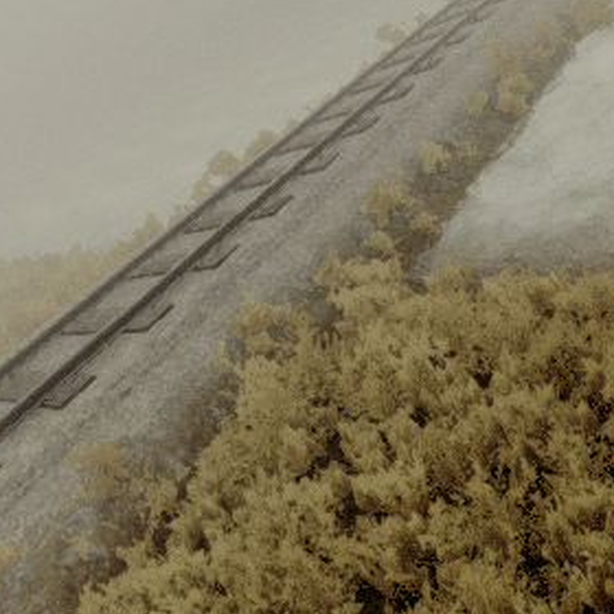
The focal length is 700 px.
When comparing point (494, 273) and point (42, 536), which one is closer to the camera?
point (42, 536)

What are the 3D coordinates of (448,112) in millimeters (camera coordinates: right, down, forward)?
(2242, -3136, 11491)

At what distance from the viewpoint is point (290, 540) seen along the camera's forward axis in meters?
4.38

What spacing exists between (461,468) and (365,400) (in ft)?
4.84

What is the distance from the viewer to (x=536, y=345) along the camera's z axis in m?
5.20

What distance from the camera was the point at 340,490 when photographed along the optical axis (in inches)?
216

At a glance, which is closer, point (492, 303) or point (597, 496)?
point (597, 496)

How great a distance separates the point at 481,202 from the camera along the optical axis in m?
9.36

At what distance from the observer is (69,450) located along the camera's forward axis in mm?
6949

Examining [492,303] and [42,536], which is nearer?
[42,536]

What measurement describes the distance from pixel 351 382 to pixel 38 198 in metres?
28.3

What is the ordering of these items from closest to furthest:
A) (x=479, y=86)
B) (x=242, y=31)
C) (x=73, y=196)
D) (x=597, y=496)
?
1. (x=597, y=496)
2. (x=479, y=86)
3. (x=73, y=196)
4. (x=242, y=31)

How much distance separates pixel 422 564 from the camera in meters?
4.68

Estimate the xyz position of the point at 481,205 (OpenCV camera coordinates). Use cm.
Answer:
(223, -133, 929)

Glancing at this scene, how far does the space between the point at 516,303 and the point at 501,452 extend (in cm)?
156

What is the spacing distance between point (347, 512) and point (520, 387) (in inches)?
63.8

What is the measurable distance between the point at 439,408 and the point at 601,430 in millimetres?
1143

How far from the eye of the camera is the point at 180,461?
21.0 ft

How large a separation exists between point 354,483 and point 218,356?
252 cm

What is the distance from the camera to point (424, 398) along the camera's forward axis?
18.3ft

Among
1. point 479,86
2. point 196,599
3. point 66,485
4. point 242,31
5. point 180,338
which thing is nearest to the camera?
point 196,599
